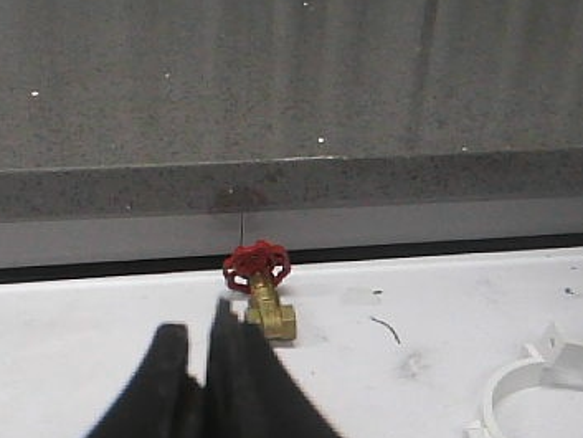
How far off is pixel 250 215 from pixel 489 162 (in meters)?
0.187

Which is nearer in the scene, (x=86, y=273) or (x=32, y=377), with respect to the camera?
(x=32, y=377)

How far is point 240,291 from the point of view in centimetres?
60.8

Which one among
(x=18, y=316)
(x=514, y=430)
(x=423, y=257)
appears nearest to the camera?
(x=514, y=430)

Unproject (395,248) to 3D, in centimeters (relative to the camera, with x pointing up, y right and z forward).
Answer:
(-2.4, 8.4, 67.3)

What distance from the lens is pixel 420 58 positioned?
2.702 feet

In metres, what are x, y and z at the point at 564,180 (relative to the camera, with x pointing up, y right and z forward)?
(0.030, 0.211, 0.659)

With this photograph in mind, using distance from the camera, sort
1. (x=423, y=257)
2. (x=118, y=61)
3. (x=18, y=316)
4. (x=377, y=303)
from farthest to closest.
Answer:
(x=118, y=61)
(x=423, y=257)
(x=377, y=303)
(x=18, y=316)

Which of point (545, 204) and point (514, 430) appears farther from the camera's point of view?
point (545, 204)

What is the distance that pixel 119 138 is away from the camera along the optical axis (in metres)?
0.623

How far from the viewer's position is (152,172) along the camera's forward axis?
587mm

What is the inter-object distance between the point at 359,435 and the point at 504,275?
22.7 cm

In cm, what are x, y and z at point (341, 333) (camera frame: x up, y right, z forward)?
(-8.0, 3.5, 58.2)

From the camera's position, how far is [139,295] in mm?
605

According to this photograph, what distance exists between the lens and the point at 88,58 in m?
0.782

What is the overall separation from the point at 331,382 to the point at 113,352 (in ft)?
0.483

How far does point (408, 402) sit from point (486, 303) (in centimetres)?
13.5

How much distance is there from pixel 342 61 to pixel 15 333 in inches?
16.51

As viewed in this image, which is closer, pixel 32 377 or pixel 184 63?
pixel 32 377

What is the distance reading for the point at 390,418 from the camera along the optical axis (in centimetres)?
51.0

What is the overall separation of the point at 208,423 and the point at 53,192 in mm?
495

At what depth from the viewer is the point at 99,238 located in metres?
0.611

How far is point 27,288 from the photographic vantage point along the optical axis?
60.1 cm
